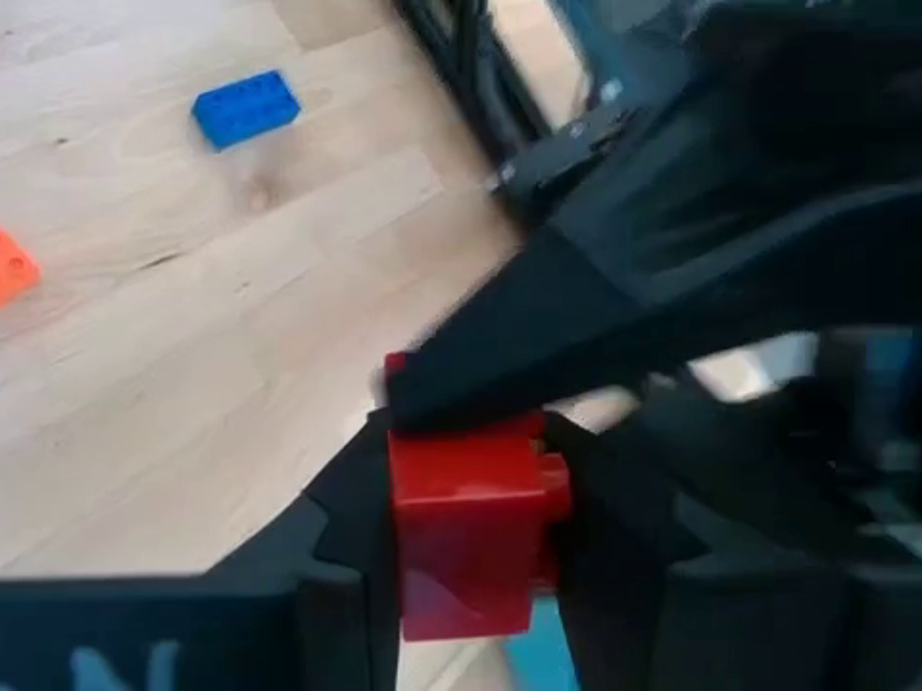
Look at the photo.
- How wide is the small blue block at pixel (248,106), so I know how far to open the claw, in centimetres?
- 3.5cm
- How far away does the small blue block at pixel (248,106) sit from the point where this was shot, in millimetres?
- 410mm
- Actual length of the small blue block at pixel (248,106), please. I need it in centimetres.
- 6.5cm
